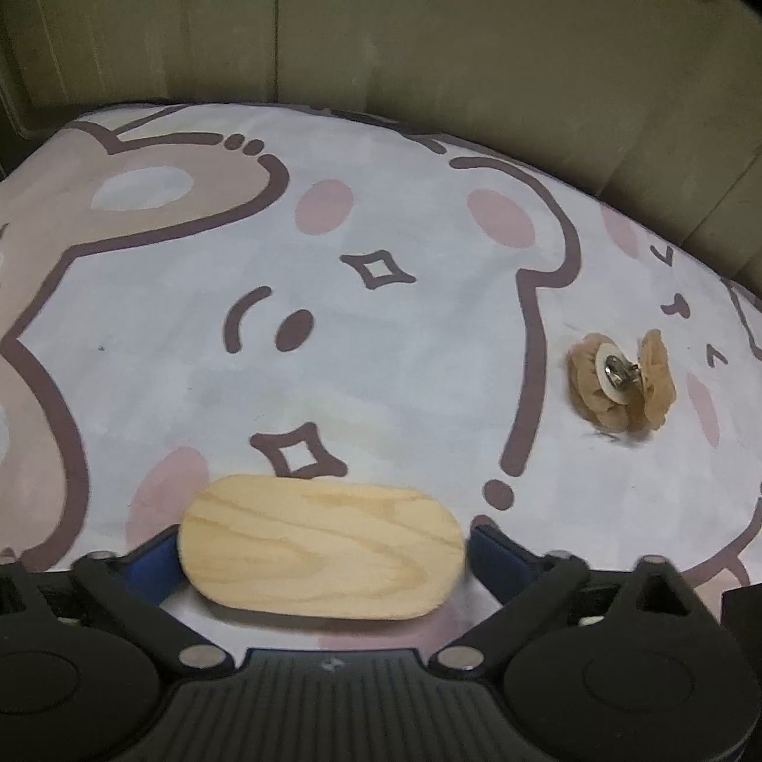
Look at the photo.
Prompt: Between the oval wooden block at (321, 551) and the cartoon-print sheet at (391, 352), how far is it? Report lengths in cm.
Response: 9.5cm

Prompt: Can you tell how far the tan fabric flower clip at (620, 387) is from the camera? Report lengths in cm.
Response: 17.2cm

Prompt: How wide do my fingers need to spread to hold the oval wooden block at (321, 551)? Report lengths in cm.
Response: 4.2cm

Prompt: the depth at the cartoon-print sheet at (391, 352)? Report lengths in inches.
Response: 7.3in

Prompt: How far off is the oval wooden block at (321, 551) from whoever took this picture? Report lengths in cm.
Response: 12.6cm

